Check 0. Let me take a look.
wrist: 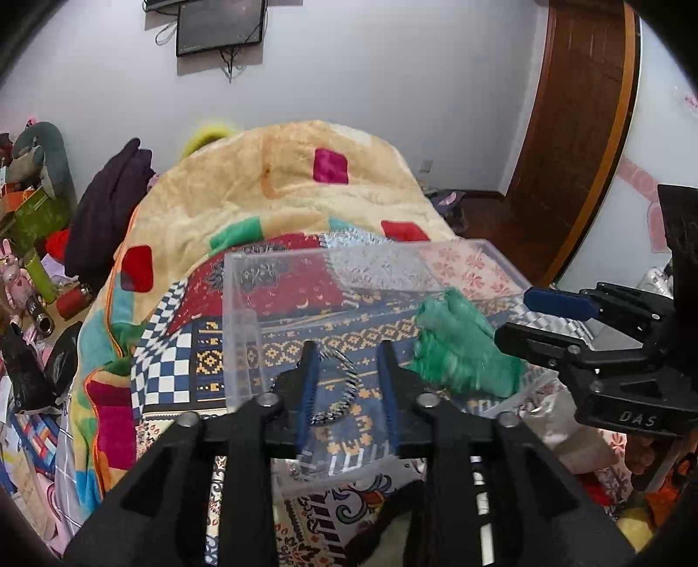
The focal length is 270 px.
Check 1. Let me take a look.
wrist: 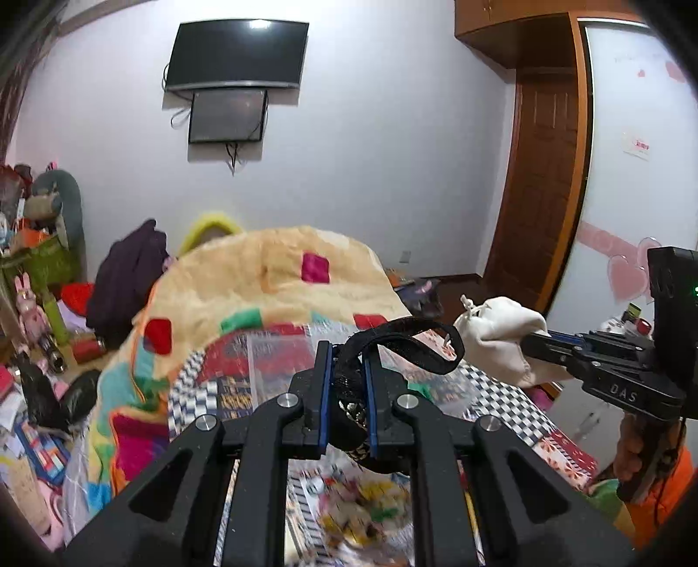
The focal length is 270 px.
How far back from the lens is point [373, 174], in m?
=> Approximately 1.570 metres.
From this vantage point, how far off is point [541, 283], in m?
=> It's 1.647 metres away.
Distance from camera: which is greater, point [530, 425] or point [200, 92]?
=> Point [200, 92] lies farther out.
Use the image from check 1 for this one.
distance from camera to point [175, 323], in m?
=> Somewhere near 0.529 metres.
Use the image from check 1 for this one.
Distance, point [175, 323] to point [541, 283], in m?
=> 2.173 metres
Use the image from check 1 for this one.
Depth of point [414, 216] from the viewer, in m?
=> It's 1.820 metres away.
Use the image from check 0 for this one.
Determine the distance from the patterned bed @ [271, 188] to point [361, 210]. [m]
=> Just about 0.195 metres.
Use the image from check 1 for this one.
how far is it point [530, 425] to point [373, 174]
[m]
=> It comes to 1.553 metres.
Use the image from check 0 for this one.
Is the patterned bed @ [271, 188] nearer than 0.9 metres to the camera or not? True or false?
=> True
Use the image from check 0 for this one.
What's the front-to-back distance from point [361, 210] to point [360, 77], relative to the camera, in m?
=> Close to 0.585 metres.
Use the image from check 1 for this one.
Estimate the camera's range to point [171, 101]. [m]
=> I'd estimate 0.937 metres.
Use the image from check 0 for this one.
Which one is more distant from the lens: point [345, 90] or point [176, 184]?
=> Probably point [345, 90].
